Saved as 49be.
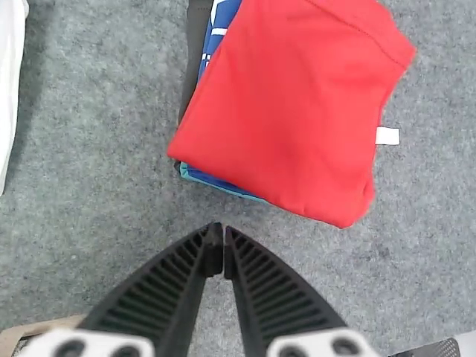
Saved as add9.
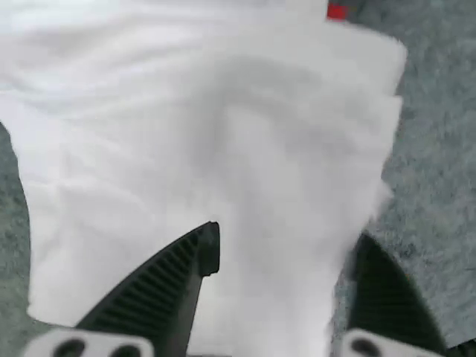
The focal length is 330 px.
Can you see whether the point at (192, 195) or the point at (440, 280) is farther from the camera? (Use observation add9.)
The point at (440, 280) is further away.
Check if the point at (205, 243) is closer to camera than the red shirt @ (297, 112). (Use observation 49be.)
Yes
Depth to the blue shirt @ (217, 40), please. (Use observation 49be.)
Looks like 25.5 centimeters.
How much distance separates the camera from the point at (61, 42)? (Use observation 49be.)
Around 25.6 centimeters.
